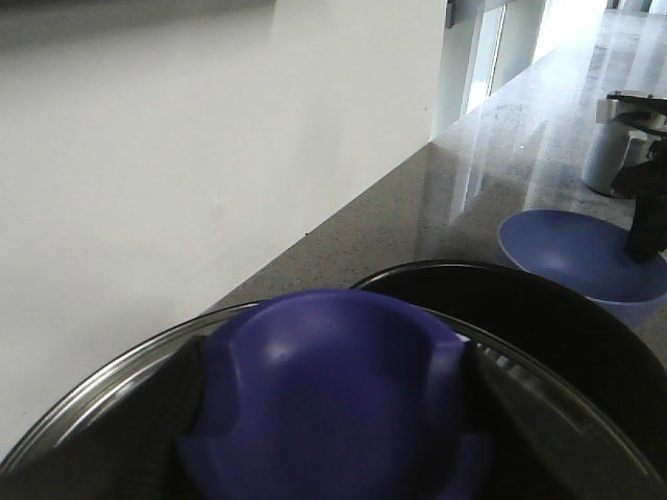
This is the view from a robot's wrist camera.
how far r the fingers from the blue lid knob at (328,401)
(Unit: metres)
0.020

